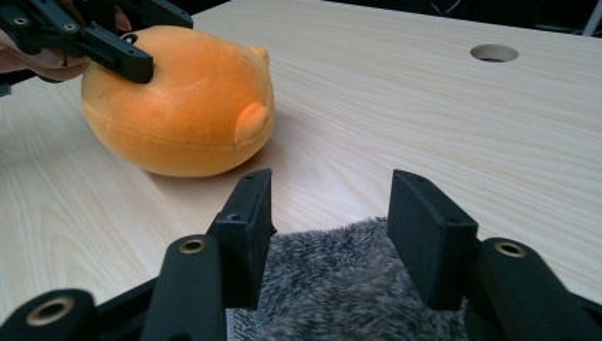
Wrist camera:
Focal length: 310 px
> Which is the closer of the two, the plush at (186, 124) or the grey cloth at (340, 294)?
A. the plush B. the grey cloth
B.
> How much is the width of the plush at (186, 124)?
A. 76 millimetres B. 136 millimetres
B.
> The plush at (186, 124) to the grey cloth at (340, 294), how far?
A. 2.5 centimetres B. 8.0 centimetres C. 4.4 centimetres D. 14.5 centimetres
D.
